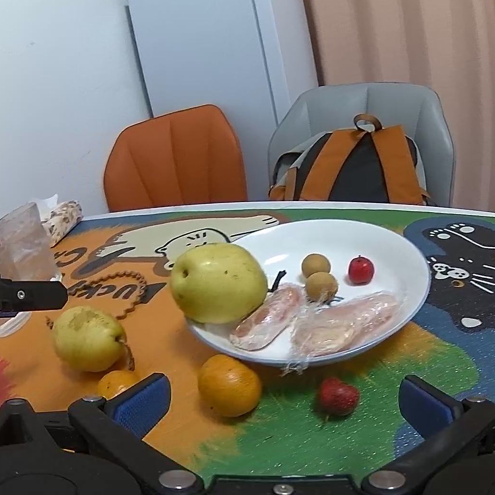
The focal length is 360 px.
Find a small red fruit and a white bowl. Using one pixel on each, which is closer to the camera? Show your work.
Small red fruit: pixel (338, 399), depth ≈ 21.0 cm
White bowl: pixel (279, 248), depth ≈ 37.1 cm
Comparison: 21.0 < 37.1
Closer: small red fruit
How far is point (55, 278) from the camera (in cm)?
44.9
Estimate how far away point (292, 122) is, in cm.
85.9
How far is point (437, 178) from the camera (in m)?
0.69
